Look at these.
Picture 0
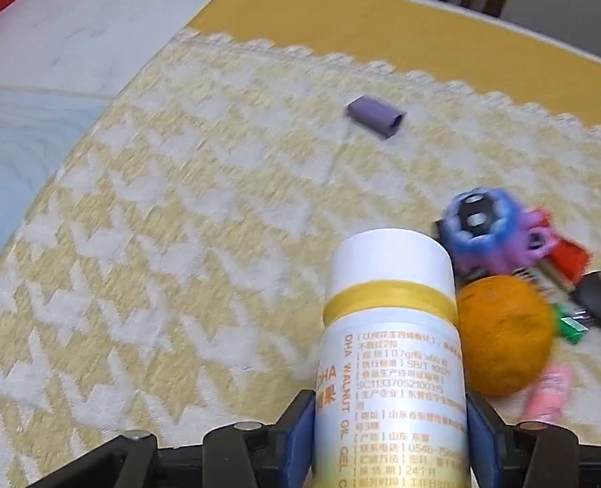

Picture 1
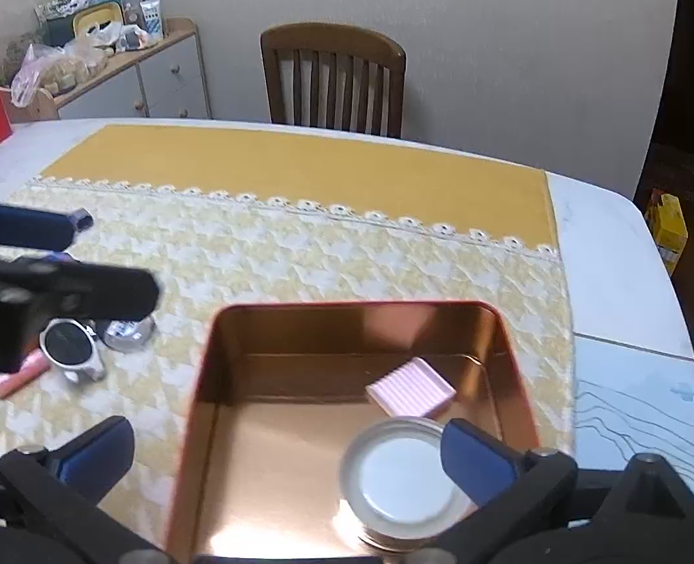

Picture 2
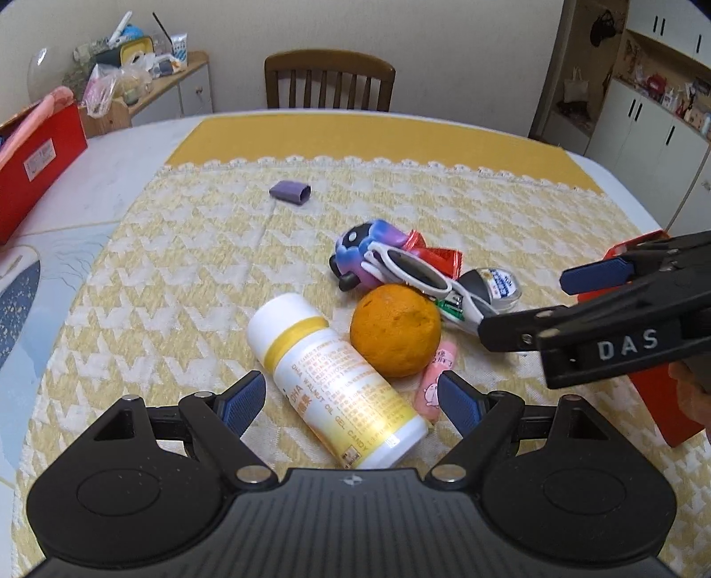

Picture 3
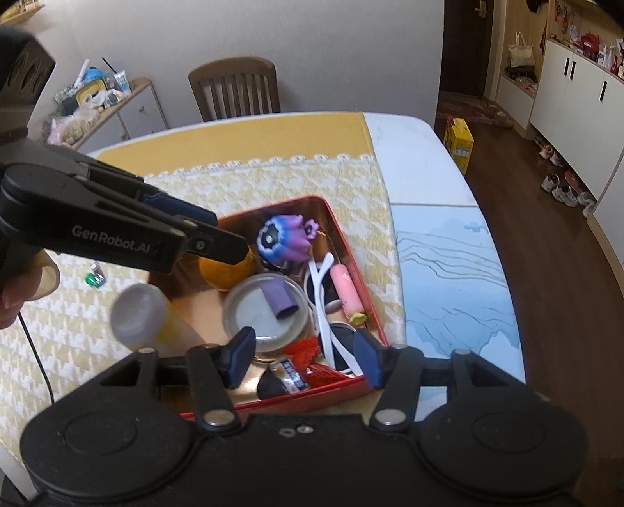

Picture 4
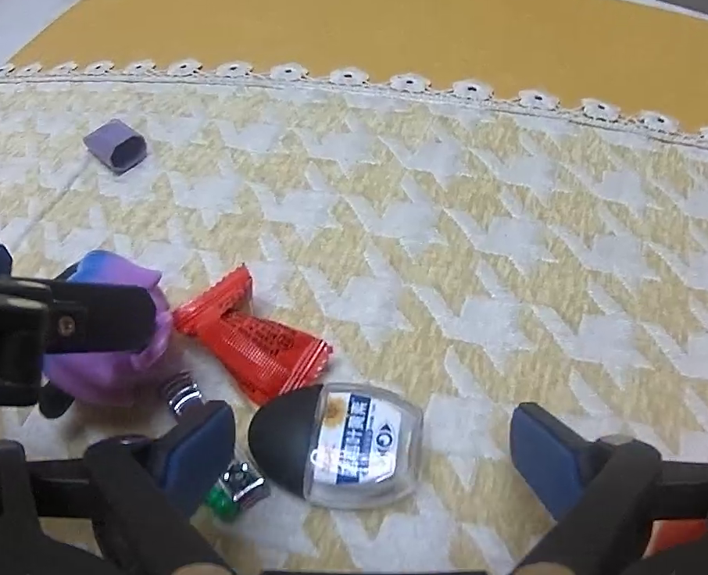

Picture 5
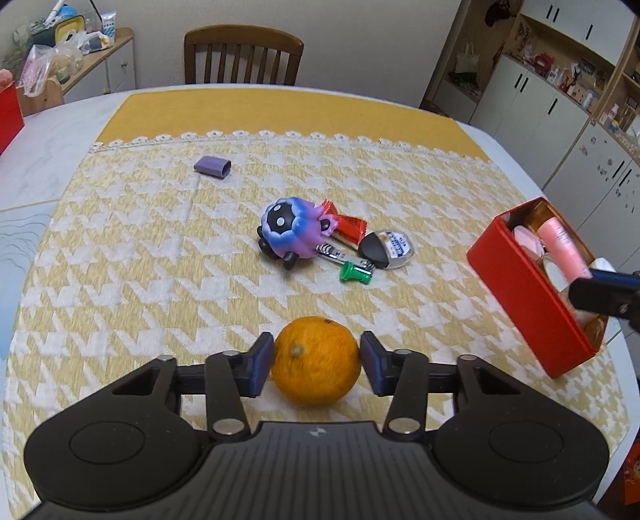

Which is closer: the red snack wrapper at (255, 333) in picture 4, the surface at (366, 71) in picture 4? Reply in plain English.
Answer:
Looking at the red snack wrapper at (255, 333) in picture 4 and the surface at (366, 71) in picture 4, the camera sits closer to the red snack wrapper at (255, 333) in picture 4.
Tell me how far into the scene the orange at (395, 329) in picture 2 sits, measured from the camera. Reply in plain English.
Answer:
Relative to the camera, the orange at (395, 329) in picture 2 sits at a depth of 17.0 cm.
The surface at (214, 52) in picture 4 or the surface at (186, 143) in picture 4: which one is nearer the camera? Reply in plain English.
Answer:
In the depth comparison of the surface at (214, 52) in picture 4 and the surface at (186, 143) in picture 4, the closer one is the surface at (186, 143) in picture 4.
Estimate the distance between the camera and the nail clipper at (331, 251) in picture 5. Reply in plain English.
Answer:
The camera's distance to the nail clipper at (331, 251) in picture 5 comes out to 26.2 cm.
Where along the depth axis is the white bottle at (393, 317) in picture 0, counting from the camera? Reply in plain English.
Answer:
The white bottle at (393, 317) in picture 0 has a depth from the camera of 13.7 cm.
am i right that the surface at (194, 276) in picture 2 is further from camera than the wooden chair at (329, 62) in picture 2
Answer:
No
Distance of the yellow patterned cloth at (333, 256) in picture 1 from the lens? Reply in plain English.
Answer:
The range from the camera to the yellow patterned cloth at (333, 256) in picture 1 is 43.7 cm.
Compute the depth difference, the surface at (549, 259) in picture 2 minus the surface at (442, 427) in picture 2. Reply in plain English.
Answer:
The surface at (549, 259) in picture 2 sits deeper in the scene than the surface at (442, 427) in picture 2, by 11.1 cm.
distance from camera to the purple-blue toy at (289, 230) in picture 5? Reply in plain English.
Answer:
Along the camera's viewing axis, the purple-blue toy at (289, 230) in picture 5 is 22.1 cm out.
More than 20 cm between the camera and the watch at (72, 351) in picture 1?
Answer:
Yes
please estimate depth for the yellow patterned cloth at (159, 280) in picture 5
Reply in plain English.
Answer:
Relative to the camera, the yellow patterned cloth at (159, 280) in picture 5 sits at a depth of 21.7 cm.
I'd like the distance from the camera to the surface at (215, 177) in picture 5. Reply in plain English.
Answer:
Looking through the camera, the surface at (215, 177) in picture 5 is about 29.8 cm away.
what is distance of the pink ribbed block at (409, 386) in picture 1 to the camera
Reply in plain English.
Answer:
The estimated depth of the pink ribbed block at (409, 386) in picture 1 from the camera is 31.3 cm.
